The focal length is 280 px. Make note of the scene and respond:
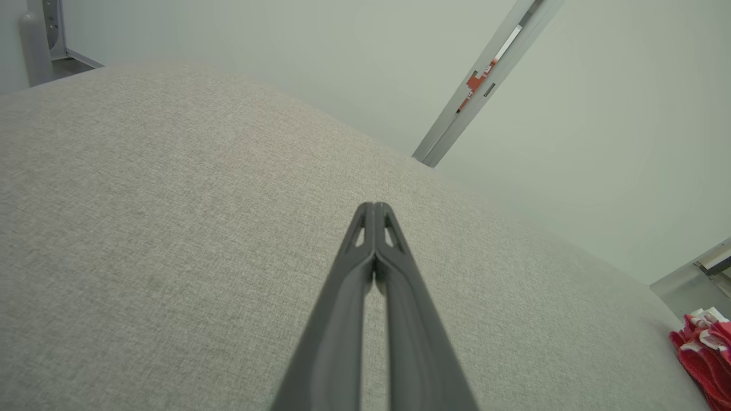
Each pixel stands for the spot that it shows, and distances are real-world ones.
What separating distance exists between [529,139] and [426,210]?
542mm

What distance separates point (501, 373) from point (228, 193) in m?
0.26

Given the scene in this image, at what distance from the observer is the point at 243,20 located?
63.2 cm

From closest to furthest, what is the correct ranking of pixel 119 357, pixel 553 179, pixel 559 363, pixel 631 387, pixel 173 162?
pixel 119 357 → pixel 173 162 → pixel 559 363 → pixel 631 387 → pixel 553 179

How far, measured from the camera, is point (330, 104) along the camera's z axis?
721 mm

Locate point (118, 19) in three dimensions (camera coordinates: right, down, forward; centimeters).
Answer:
(-61.3, -43.7, 65.3)

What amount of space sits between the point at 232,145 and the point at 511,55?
0.63 metres

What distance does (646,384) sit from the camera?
292 mm

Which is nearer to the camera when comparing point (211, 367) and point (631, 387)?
point (211, 367)

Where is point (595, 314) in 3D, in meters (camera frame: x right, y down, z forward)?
(0.294, 0.152, 0.344)

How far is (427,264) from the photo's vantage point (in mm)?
267

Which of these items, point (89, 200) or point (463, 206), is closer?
point (89, 200)

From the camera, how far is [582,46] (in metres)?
0.58

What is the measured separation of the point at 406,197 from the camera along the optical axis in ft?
1.11

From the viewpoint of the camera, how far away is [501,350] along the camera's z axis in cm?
23.4

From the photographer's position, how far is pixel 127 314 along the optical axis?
14.4 cm

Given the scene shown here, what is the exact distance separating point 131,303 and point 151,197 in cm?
7.8
